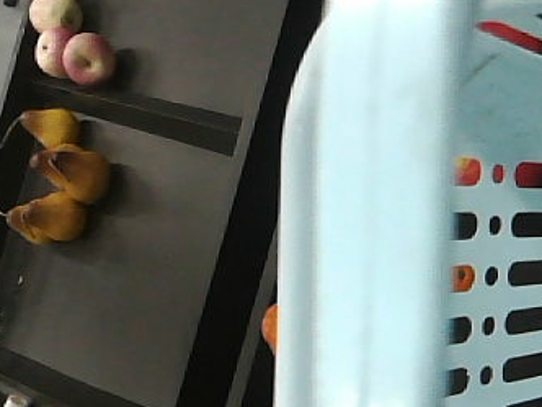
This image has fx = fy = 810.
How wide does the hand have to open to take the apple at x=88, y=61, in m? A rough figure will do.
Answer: My estimate is 0.08 meters.
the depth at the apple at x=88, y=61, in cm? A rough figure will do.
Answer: That's 121 centimeters.
